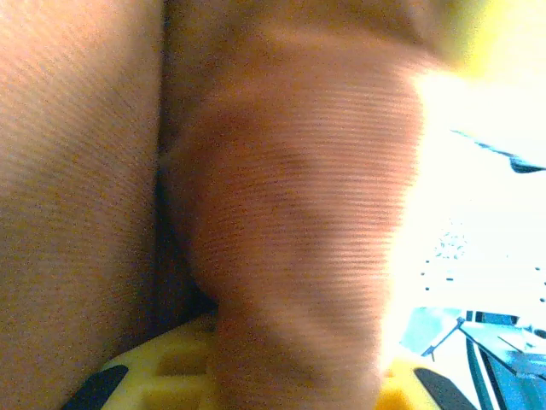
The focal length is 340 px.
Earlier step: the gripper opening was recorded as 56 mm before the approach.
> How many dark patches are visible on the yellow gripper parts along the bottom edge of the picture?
There are two dark patches.
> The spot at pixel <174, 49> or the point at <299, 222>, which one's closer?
point at <299, 222>
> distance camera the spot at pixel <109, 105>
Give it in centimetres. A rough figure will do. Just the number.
6
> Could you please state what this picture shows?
The picture shows a close-up of brownish-orange ribbed fabric in front of a yellow gripper, with a brightly lit background to the right.
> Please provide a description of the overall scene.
Brownish-orange fabric with a finely ribbed texture fills most of the view, hanging in folds close to the camera. Yellow gripper parts with dark patches are visible along the bottom edge. The background on the right is very bright and washed out, with some teal and dark shapes toward the lower corner.
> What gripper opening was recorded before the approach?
The recorded gripper opening was 56 mm.
